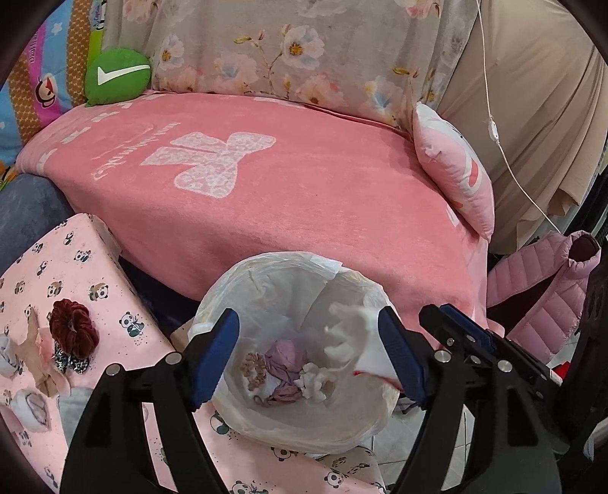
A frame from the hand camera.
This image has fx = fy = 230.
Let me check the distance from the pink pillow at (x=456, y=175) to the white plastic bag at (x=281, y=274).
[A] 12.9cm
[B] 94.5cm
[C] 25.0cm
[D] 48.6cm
D
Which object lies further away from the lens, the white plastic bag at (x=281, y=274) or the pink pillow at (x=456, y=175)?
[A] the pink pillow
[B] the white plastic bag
A
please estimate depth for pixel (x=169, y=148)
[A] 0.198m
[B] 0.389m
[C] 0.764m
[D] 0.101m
B
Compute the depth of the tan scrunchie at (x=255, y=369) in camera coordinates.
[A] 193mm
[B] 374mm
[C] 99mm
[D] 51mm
B
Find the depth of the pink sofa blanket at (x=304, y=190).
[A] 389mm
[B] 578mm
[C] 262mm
A
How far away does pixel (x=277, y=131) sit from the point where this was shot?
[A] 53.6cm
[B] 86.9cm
A
